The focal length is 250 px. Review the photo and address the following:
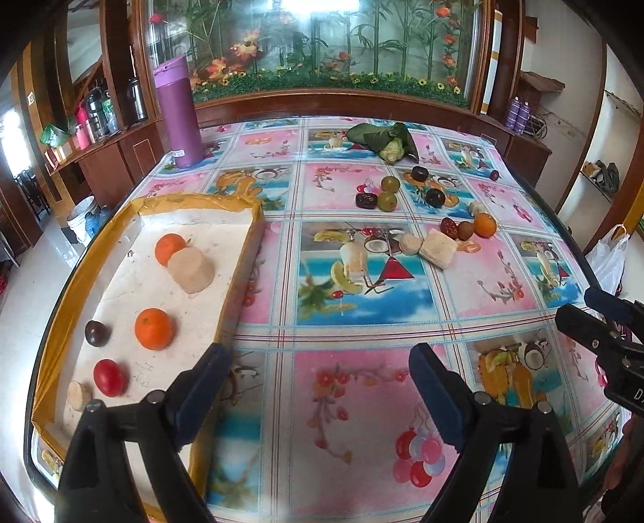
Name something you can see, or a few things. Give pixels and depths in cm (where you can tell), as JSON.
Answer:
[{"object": "purple flask", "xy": [180, 113], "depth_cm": 30.8}, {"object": "dark plum", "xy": [97, 333]}, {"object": "white tray", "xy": [242, 278], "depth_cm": 19.2}, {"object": "red fruit", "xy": [109, 377]}]

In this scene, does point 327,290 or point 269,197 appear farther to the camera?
point 269,197

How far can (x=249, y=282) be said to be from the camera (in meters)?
0.220

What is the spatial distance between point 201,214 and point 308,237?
0.423 ft

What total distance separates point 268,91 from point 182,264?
1.165 metres

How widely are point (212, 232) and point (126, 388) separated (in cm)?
18.8

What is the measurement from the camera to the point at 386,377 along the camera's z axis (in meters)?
0.166

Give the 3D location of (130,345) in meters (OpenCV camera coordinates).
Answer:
(-0.172, 0.063, 0.172)

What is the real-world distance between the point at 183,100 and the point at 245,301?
0.374m

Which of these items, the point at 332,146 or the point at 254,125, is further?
the point at 254,125

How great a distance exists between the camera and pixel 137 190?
332 millimetres

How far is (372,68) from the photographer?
89.3 cm

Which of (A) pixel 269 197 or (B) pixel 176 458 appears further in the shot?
(A) pixel 269 197

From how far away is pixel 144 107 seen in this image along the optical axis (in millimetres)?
900

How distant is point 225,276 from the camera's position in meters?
0.221

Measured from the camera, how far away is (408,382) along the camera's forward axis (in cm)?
16.3

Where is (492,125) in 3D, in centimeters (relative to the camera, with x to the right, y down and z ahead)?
(96.3, -83.9, 91.2)

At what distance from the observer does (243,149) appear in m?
0.416
